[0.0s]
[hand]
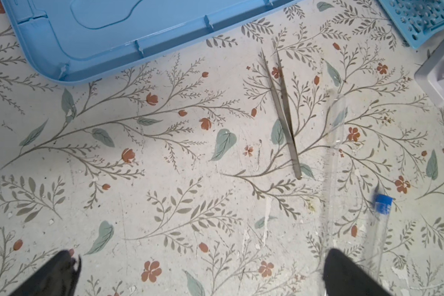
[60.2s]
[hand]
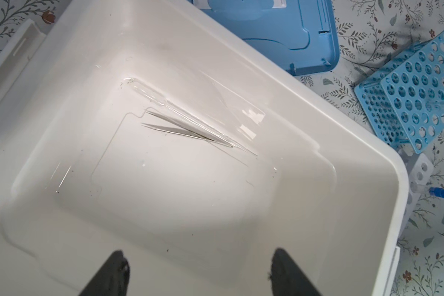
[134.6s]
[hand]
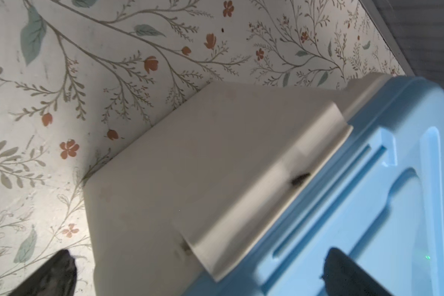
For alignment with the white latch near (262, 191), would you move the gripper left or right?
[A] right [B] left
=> [A]
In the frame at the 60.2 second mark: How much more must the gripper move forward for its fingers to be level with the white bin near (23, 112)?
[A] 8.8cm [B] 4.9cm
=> [A]
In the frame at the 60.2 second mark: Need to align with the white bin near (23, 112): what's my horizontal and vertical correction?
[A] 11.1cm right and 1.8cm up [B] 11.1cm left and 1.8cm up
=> [B]
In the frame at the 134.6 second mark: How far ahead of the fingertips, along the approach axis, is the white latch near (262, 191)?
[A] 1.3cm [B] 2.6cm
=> [B]
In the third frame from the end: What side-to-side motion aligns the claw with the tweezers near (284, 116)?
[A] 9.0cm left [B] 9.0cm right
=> [B]
